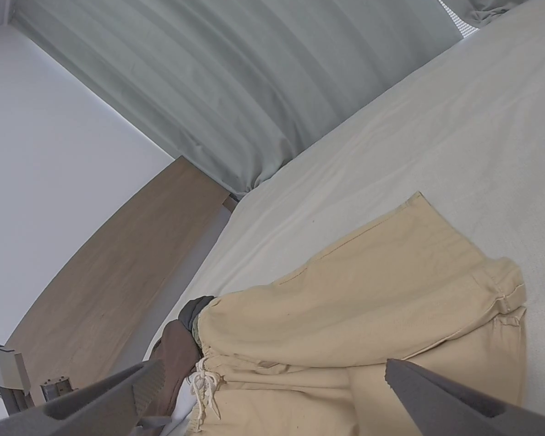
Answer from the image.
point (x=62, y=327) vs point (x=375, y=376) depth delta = 50cm.
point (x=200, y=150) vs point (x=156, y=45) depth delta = 37cm.
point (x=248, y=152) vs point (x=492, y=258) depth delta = 113cm.
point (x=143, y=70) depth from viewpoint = 112cm.
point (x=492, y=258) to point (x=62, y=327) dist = 117cm.
